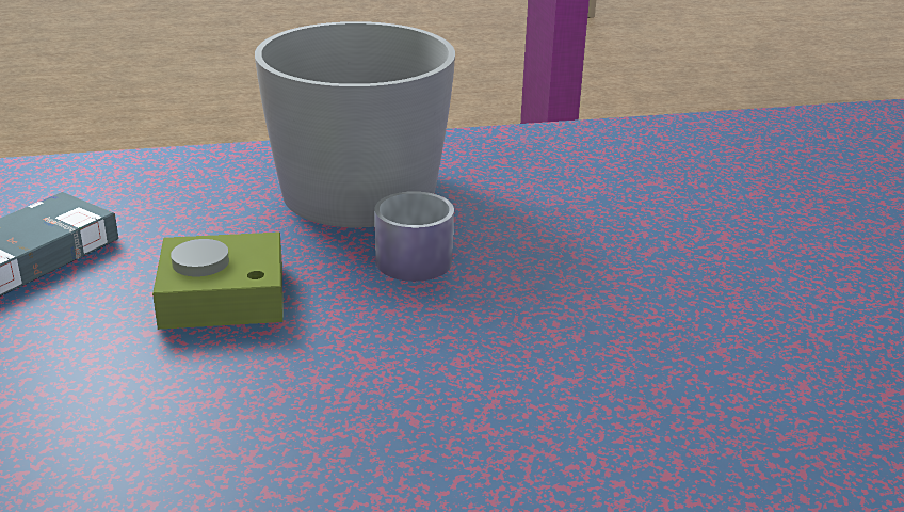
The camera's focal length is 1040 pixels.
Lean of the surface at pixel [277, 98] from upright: 5 degrees
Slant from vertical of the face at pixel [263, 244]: 90 degrees
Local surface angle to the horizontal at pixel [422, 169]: 82 degrees
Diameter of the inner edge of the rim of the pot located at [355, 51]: 0.114 m
